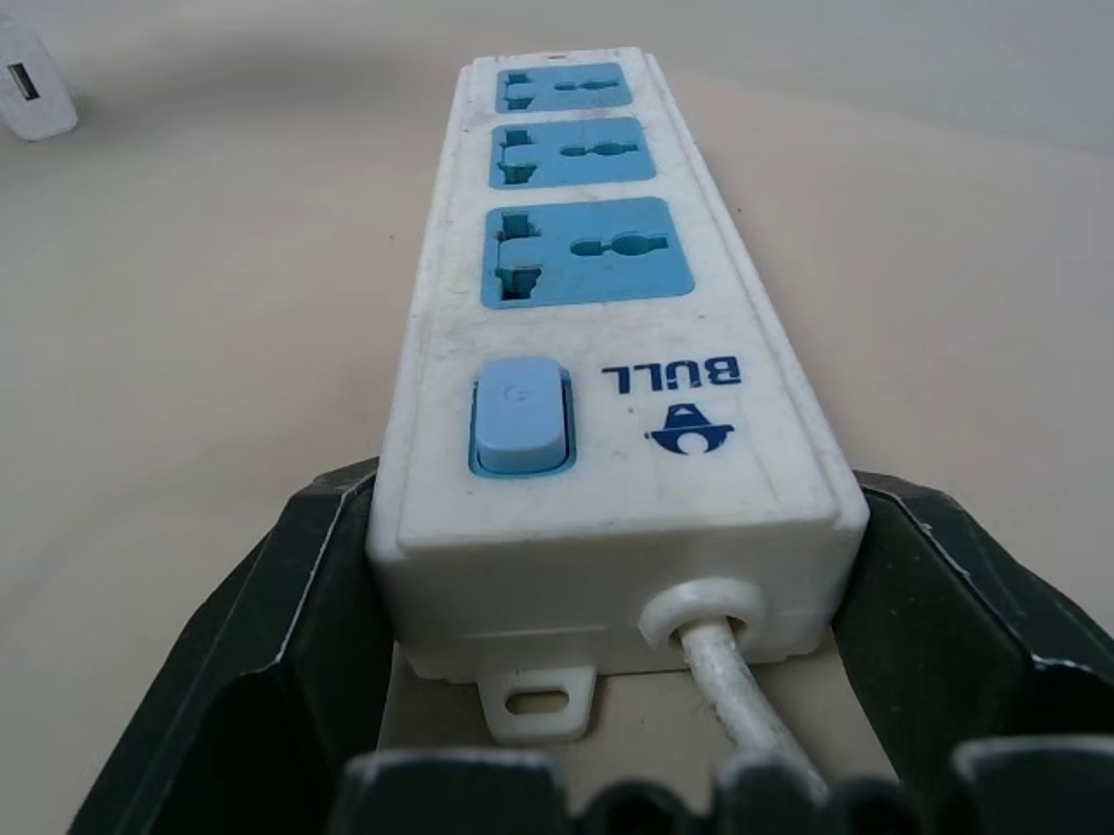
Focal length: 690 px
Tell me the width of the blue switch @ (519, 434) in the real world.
0.4 in or so.
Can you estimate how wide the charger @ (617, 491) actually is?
Best guess: 2.2 in.
